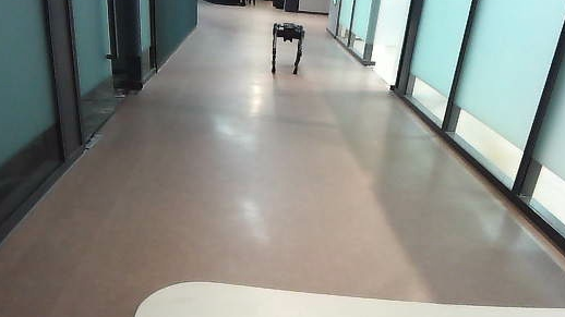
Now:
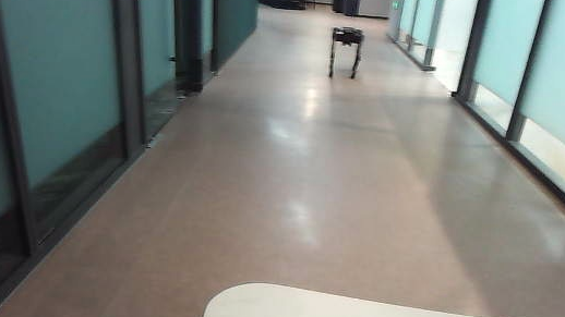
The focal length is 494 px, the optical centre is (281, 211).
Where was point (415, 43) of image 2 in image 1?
[354, 38]
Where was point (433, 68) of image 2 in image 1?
[372, 62]
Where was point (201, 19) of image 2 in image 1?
[137, 15]
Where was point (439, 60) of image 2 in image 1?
[377, 55]
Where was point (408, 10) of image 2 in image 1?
[346, 6]
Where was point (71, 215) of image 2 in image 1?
[5, 222]
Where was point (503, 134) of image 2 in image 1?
[440, 125]
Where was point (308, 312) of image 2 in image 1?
[242, 307]
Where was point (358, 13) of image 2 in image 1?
[298, 9]
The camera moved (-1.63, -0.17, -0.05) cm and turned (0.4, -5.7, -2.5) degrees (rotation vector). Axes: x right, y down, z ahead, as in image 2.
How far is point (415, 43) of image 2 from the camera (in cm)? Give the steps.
Match in image 1: (354, 38)
Lens distortion: small
Without the rotation = (354, 38) rotated by (-0.4, 5.7, 2.5) degrees = (413, 43)
Shift in x = 413 - 415 = -2 px, too small to triangulate
Depth ≈ 597.8 cm
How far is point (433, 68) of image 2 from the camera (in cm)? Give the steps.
Match in image 1: (372, 62)
Lens distortion: small
Without the rotation = (372, 62) rotated by (-0.4, 5.7, 2.5) degrees = (430, 67)
Shift in x = 430 - 433 = -3 px, too small to triangulate
Depth ≈ 535.7 cm
